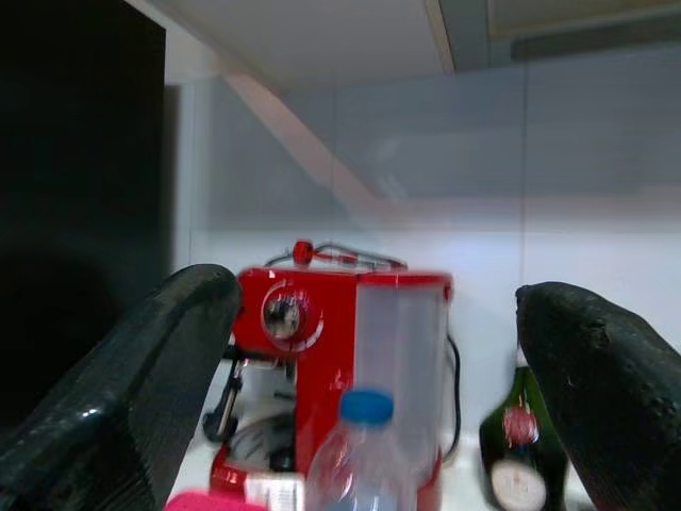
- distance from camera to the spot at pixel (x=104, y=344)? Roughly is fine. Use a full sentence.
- The distance between the lens and the spot at pixel (x=104, y=344) is 65 millimetres.
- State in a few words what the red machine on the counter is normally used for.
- making coffee
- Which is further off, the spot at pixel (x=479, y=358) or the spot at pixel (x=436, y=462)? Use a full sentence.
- Of the spot at pixel (x=479, y=358) and the spot at pixel (x=436, y=462), the more distant from the viewpoint is the spot at pixel (x=479, y=358).
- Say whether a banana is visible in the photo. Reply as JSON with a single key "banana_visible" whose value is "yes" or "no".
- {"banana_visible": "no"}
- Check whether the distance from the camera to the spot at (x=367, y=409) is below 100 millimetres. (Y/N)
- N
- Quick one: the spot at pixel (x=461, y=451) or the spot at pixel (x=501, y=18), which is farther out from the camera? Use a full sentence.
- Between the spot at pixel (x=461, y=451) and the spot at pixel (x=501, y=18), the one that lies farther from the camera is the spot at pixel (x=461, y=451).
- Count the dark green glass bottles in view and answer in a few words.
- one bottle
